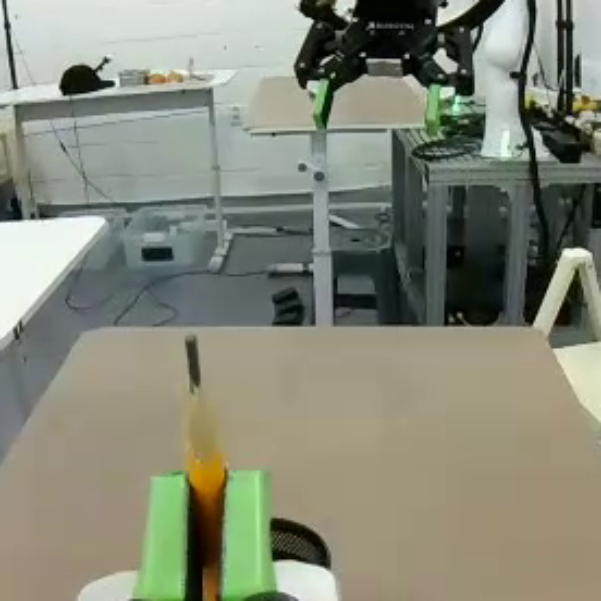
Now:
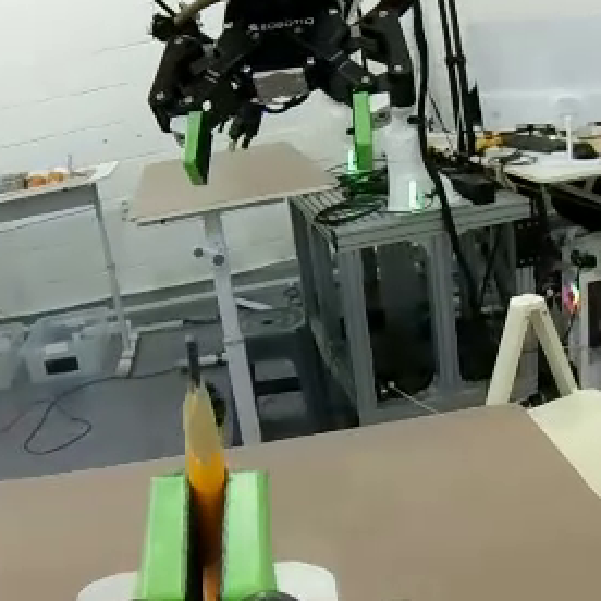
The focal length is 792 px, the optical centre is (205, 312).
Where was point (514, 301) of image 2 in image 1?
[566, 252]
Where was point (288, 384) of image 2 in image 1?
[365, 300]
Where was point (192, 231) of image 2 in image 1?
[299, 147]
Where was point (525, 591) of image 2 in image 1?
[508, 455]
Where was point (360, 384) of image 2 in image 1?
[431, 310]
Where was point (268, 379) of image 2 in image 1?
[348, 293]
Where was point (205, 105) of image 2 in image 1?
[332, 75]
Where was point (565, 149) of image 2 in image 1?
out of view
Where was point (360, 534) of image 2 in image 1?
[397, 398]
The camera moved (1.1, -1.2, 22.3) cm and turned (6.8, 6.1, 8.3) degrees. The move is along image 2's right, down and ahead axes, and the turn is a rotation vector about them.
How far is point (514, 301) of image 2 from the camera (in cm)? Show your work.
In image 1: (566, 252)
Lens distortion: too large to triangulate
Depth by eye ≈ 117.0 cm
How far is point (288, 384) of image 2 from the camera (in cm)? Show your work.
In image 1: (365, 300)
Lens distortion: small
Corrected for the turn = (365, 300) rotated by (-6.8, -6.1, -8.3) degrees = (283, 377)
Shift in y = 377 − 384 = -7 px, too small to triangulate
Depth by eye ≈ 286.6 cm
